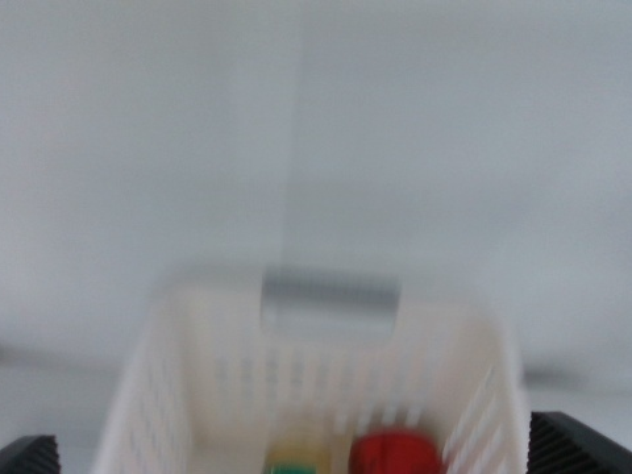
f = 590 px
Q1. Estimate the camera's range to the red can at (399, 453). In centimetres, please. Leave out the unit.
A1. 37.7

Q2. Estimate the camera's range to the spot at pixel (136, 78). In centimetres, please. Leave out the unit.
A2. 25.1

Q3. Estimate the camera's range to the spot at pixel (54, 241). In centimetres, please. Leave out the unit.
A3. 34.7

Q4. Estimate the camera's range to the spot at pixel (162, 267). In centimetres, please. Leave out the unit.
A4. 36.1

